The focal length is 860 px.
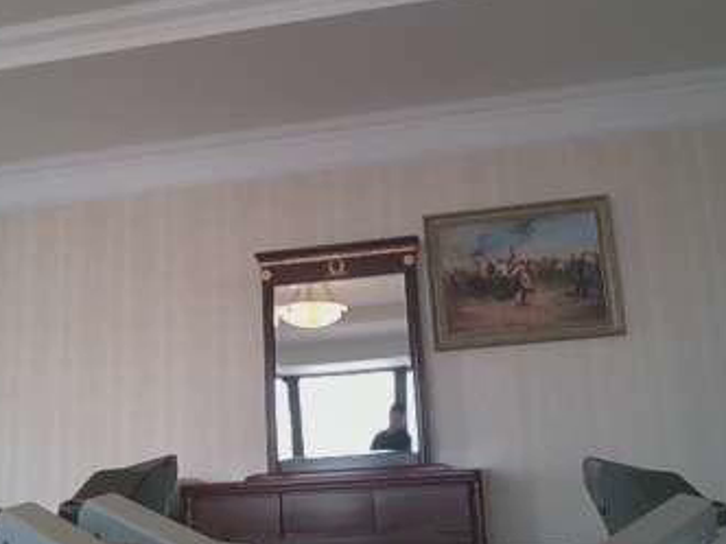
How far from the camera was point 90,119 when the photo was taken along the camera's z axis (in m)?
3.671

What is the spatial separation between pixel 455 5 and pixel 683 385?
1.721 meters

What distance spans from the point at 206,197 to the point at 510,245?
1.393 m

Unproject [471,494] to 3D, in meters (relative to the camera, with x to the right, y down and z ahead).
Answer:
(0.381, 0.788, 3.029)

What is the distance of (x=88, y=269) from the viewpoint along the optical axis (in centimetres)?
395.8

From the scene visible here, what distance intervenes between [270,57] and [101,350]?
5.119ft

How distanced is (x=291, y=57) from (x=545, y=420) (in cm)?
175.3

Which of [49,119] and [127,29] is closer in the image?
[127,29]

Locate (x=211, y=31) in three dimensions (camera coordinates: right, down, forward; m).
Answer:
(-0.539, -0.853, 3.027)

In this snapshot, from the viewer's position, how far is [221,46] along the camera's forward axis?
10.320ft

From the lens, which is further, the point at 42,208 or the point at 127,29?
the point at 42,208

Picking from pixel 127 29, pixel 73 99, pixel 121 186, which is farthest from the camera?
pixel 121 186

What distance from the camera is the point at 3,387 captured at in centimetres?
390.3

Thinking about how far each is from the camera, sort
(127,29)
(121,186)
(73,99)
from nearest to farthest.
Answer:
(127,29), (73,99), (121,186)

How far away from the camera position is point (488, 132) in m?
3.767

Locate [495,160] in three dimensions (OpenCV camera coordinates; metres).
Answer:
(0.572, -0.483, 3.736)

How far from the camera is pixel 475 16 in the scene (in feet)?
10.059

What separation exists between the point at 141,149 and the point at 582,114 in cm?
200.9

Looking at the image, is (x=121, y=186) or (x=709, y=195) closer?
(x=709, y=195)

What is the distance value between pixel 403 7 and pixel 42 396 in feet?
7.732

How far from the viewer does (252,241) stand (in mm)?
3853

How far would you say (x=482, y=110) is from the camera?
377.9 centimetres

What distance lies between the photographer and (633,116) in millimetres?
3666
